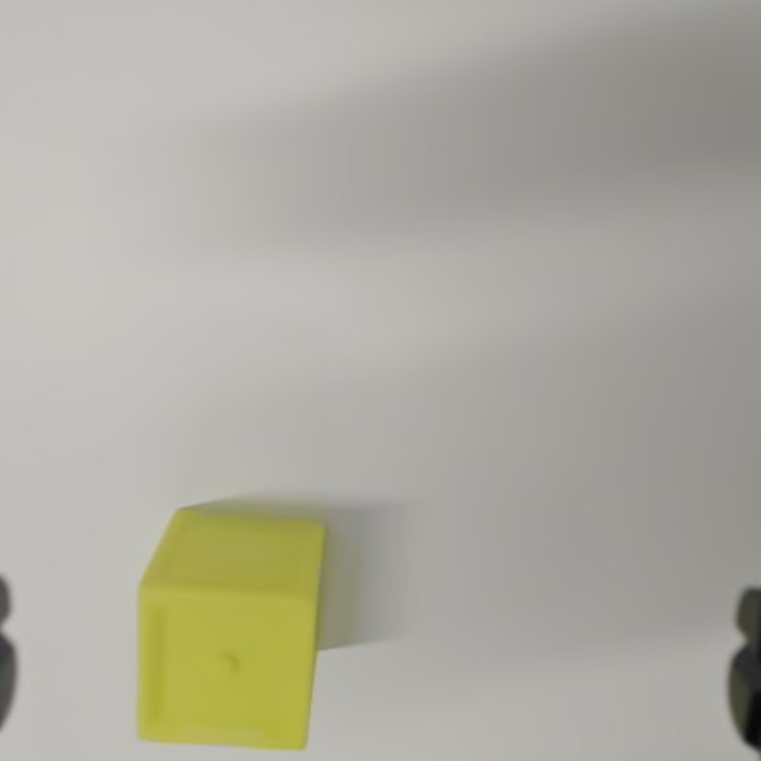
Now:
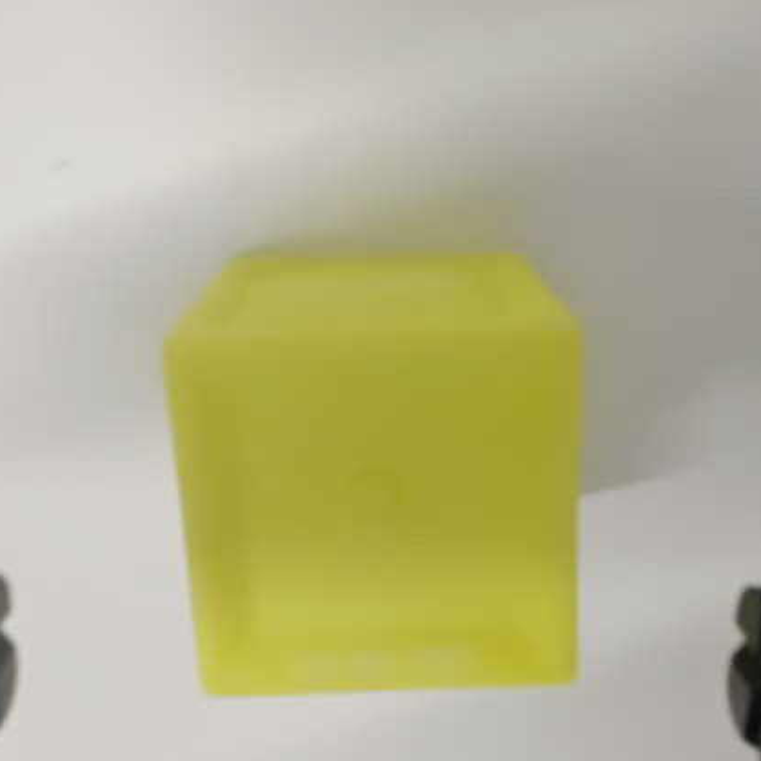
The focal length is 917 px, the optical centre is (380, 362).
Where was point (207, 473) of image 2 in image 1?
[155, 644]
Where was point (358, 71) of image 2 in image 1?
[253, 434]
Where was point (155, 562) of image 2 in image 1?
[122, 655]
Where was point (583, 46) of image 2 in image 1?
[362, 436]
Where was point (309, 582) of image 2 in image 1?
[193, 693]
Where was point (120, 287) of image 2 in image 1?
[123, 518]
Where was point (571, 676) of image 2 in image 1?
[302, 744]
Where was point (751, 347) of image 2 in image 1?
[437, 582]
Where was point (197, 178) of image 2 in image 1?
[168, 472]
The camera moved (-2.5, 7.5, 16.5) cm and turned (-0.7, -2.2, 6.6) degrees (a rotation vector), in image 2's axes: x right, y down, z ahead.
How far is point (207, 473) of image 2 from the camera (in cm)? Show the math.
Same point in image 1: (155, 644)
Lens distortion: small
Without the rotation = (155, 644) rotated by (0.7, 2.2, -6.6) degrees = (225, 651)
Disparity in y = 651 - 473 = 178 px
Pixels from centre = 651 - 362 = 289 px
Depth = (focal length · move down - pixels from centre · move ahead) / disparity = (917 · 7.5 - 289 · 16.5) / 178 = (6877.5 - 4768.5) / 178 = 2109 / 178 = 11.8 cm
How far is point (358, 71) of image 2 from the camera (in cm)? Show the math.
Same point in image 1: (253, 434)
Lens distortion: small
Without the rotation = (253, 434) rotated by (0.7, 2.2, -6.6) degrees = (297, 434)
Disparity in y = 434 - 71 = 363 px
Pixels from centre = 434 - 362 = 72 px
Depth = (focal length · move down - pixels from centre · move ahead) / disparity = (917 · 7.5 - 72 · 16.5) / 363 = (6877.5 - 1188) / 363 = 5689.5 / 363 = 15.7 cm
